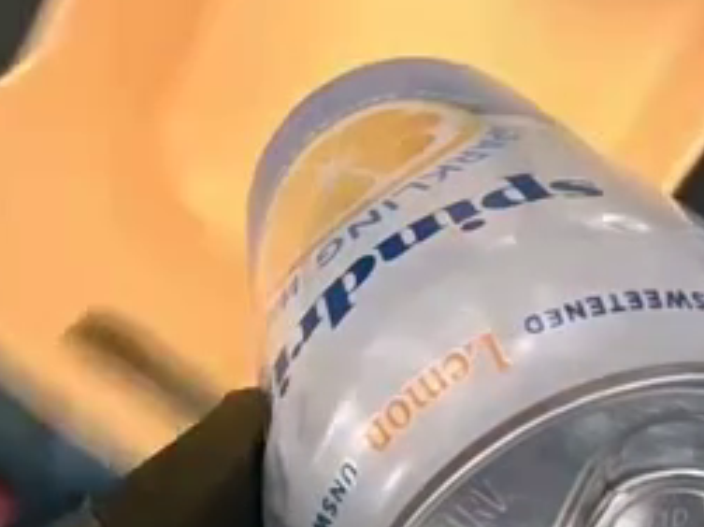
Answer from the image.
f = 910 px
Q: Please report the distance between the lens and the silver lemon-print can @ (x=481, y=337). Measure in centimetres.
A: 7.7
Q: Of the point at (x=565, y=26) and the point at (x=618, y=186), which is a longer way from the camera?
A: point at (x=565, y=26)
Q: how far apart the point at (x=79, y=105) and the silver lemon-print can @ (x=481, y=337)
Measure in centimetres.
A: 27.7
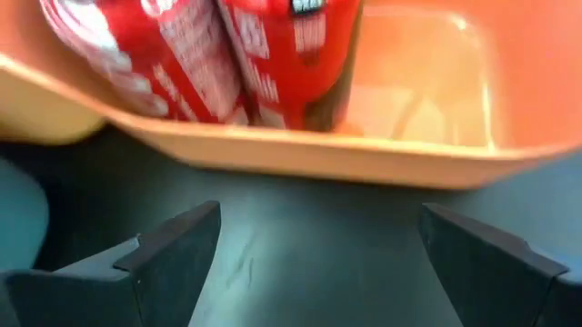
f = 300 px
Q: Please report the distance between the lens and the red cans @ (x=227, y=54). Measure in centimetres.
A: 14.6
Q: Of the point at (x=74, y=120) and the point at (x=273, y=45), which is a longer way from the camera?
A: point at (x=74, y=120)
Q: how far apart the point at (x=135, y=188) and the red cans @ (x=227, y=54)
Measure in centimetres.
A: 11.8
